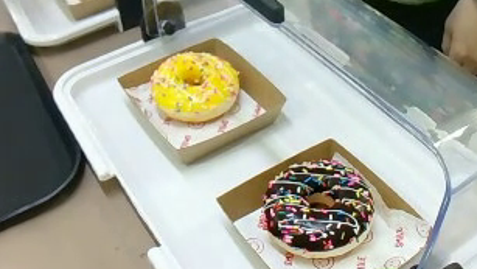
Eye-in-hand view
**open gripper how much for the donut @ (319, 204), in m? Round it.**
Probably around 0.09 m.

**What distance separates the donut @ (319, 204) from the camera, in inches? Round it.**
Roughly 18 in.

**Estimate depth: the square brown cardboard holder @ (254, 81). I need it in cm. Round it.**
It's roughly 61 cm from the lens.

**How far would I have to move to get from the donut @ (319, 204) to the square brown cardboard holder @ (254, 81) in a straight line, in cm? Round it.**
About 19 cm apart.

